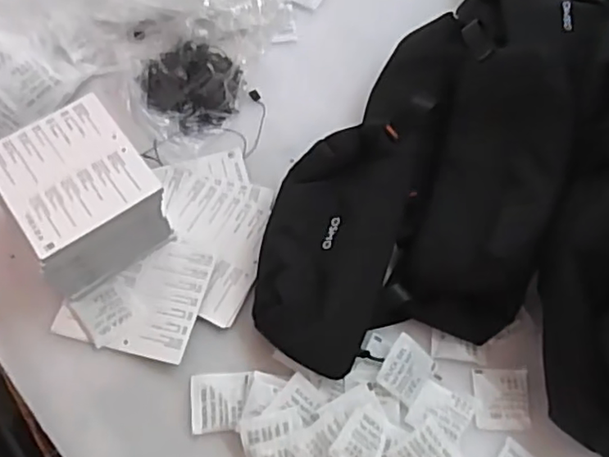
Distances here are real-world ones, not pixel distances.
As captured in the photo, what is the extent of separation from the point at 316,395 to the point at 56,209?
0.214m

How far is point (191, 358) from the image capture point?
16.95 inches

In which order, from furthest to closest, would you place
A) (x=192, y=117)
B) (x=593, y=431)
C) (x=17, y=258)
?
(x=192, y=117) → (x=17, y=258) → (x=593, y=431)

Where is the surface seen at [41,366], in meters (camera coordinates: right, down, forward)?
(-0.184, 0.096, 0.425)

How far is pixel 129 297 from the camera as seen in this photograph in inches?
17.69

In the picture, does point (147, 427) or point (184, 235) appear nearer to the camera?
point (147, 427)

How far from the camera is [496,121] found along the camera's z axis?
43.6 cm

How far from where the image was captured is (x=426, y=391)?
1.416 ft

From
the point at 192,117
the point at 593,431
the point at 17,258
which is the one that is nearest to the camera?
the point at 593,431

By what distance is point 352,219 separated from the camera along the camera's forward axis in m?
0.448

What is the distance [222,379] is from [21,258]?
0.181m

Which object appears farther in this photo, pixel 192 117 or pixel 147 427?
pixel 192 117

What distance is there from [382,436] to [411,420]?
1.00 inches

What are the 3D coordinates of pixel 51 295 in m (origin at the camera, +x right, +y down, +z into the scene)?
(-0.185, 0.049, 0.443)

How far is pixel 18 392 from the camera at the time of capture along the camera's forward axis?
16.38 inches

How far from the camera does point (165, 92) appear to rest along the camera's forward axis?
0.508 metres

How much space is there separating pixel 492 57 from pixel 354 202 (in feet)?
0.504

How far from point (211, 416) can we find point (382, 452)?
0.385 feet

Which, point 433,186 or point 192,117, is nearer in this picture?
point 433,186

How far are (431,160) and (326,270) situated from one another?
0.113m

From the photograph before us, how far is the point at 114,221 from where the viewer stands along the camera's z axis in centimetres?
40.0

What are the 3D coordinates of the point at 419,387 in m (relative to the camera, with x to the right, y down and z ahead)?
(0.081, 0.113, 0.431)

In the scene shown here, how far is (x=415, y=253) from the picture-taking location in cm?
44.4
